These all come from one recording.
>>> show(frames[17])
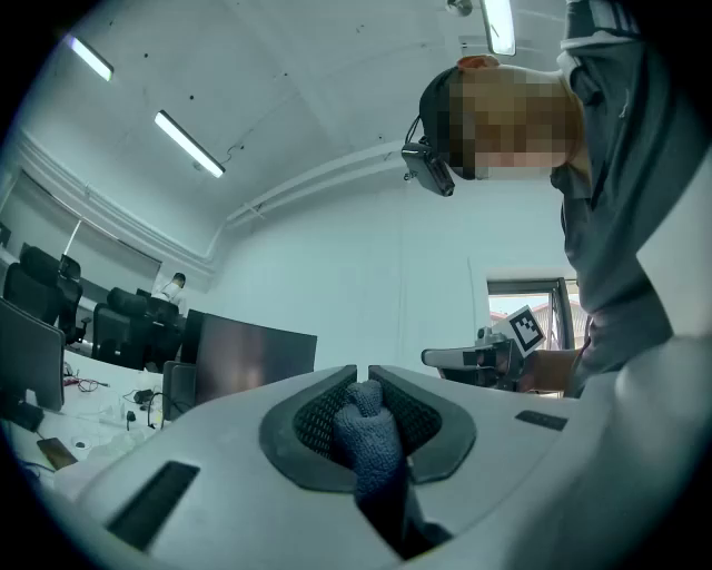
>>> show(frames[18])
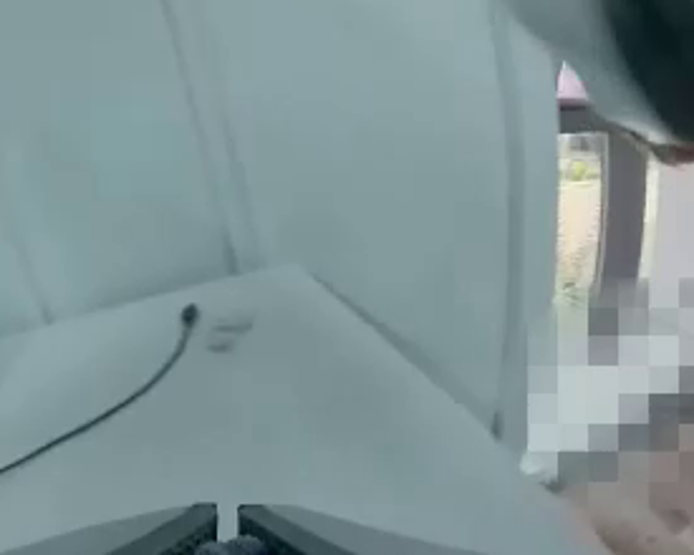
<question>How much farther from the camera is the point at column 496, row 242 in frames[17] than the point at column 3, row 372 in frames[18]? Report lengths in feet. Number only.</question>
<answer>2.4</answer>
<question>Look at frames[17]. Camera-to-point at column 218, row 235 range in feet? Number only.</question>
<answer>7.6</answer>
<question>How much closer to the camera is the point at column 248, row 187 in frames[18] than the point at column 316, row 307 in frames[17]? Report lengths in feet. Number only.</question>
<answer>3.2</answer>
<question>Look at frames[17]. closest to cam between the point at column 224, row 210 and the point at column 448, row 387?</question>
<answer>point at column 448, row 387</answer>
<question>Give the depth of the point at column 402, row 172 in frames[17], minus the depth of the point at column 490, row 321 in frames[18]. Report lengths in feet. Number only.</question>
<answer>3.2</answer>
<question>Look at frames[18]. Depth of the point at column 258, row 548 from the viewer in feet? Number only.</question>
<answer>0.3</answer>
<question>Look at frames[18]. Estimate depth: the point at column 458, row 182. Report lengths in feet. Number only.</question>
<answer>2.0</answer>
